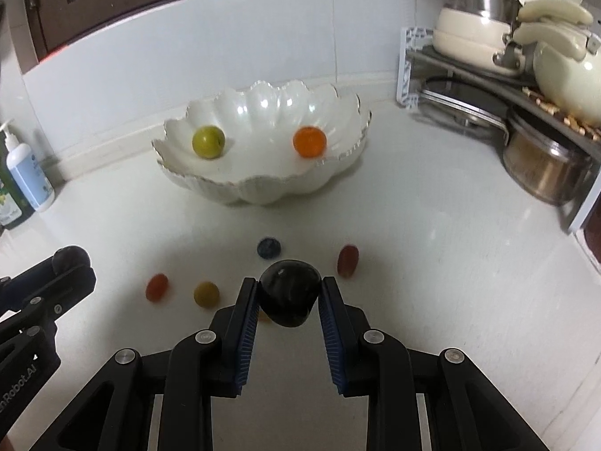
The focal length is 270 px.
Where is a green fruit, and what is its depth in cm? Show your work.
Position in the image: (209, 139)
Edge pixels: (208, 125), (208, 159)
Size in the image = 159 - 125 = 34 px
Actual size: about 4.7 cm
Depth = focal length * actual size / size in the image = 270 * 4.7 / 34 = 37.3 cm
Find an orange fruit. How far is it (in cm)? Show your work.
Position in the image: (310, 139)
Edge pixels: (292, 142), (326, 142)
Size in the image = 326 - 292 = 34 px
Actual size: about 4.4 cm
Depth = focal length * actual size / size in the image = 270 * 4.4 / 34 = 34.9 cm
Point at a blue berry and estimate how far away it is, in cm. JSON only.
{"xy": [268, 247], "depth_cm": 25.3}
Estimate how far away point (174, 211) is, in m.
0.322
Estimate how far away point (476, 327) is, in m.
0.179
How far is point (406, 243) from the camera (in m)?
0.257
